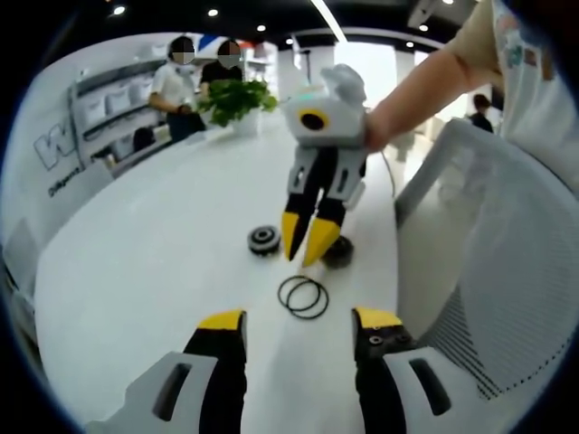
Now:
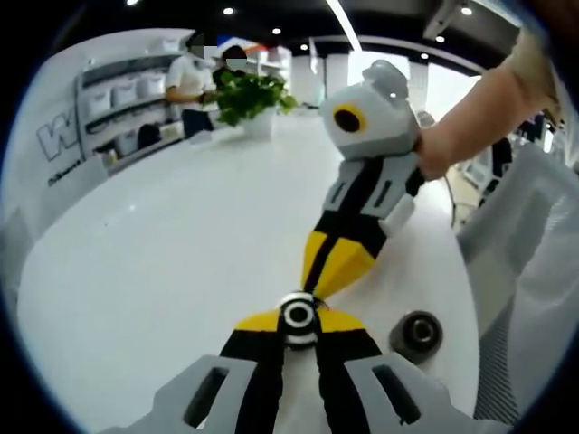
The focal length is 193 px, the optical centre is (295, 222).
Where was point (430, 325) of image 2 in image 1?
[345, 243]
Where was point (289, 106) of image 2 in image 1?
[272, 106]
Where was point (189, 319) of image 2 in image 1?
[201, 252]
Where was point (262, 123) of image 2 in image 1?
[249, 122]
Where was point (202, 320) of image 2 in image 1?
[209, 251]
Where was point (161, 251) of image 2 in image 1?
[178, 221]
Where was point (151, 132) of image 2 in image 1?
[146, 135]
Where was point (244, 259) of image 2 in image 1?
[235, 218]
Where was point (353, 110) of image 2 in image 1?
moved
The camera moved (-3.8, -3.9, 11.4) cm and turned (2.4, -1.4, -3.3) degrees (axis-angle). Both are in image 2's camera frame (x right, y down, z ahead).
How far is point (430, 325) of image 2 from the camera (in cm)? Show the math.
Same point in image 1: (345, 243)
Lens distortion: too large to triangulate
Estimated depth ≈ 10.0 cm
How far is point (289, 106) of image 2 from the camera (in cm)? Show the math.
Same point in image 1: (272, 106)
Lens distortion: too large to triangulate
Estimated depth ≈ 65.0 cm
